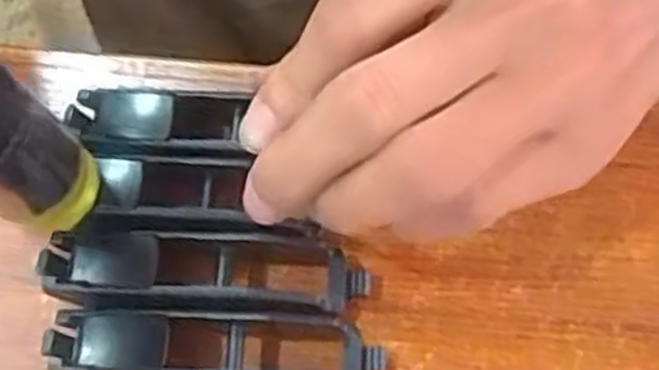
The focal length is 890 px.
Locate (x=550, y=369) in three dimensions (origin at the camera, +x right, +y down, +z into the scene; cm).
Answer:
(5.3, 4.4, 21.1)

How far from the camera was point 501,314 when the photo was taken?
8.53 inches

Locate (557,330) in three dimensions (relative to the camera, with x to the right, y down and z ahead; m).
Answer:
(0.056, 0.035, 0.214)

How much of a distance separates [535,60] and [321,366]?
90 mm

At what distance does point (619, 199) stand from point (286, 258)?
8.7cm

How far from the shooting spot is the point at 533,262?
221 mm

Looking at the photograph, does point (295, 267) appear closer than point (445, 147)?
No

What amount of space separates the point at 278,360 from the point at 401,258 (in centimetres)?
3.9

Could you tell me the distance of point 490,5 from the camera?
17.7 centimetres

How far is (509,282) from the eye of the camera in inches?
8.64

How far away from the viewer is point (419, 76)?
175 mm

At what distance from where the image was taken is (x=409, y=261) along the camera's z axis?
0.728 feet

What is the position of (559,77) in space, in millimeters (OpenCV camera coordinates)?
(47, -22, 181)

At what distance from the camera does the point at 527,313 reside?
0.711 feet

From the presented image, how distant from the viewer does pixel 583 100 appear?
18.6 cm

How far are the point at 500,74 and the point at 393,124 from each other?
0.025 m

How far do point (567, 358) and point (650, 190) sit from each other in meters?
0.050

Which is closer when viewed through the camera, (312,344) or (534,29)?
(534,29)

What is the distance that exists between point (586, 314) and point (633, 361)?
0.60 inches

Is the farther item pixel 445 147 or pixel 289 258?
pixel 289 258

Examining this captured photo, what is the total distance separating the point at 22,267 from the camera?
225 mm
